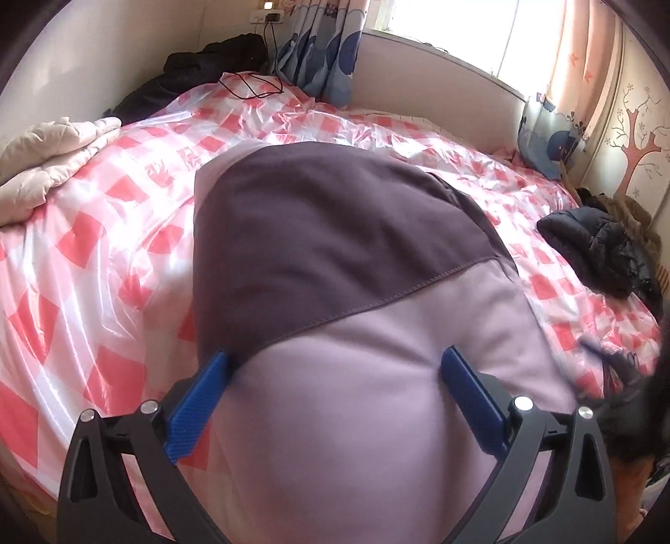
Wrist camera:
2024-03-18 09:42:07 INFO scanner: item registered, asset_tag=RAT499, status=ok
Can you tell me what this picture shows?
A two-jawed gripper with blue pads is at a puffy, dark-and-pale purple fabric item on a bed covered in shiny checked plastic, with other garments lying around it.

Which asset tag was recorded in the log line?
The recorded asset tag was RAT499.

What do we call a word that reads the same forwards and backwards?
A word that reads the same in both directions is called a palindrome.

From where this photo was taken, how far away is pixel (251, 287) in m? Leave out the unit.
0.116

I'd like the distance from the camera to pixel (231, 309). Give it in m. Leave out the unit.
0.114

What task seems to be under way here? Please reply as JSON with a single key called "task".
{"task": "handling a padded piece of clothing or fabric on a bed"}

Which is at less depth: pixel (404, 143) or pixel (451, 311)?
pixel (451, 311)

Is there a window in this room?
Yes, there is.

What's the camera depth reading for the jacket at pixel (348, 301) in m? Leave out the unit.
0.117

